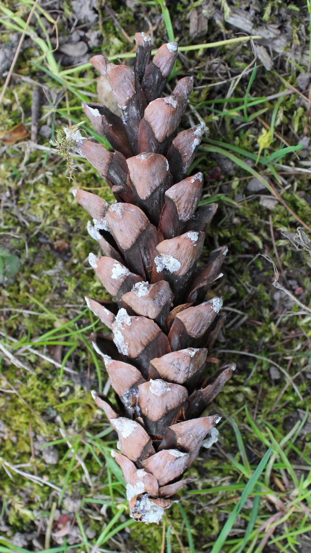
real length of the pine cone located at [154, 278]: 14 cm
lens-to-pine cone located at [154, 278] distance: 13 cm
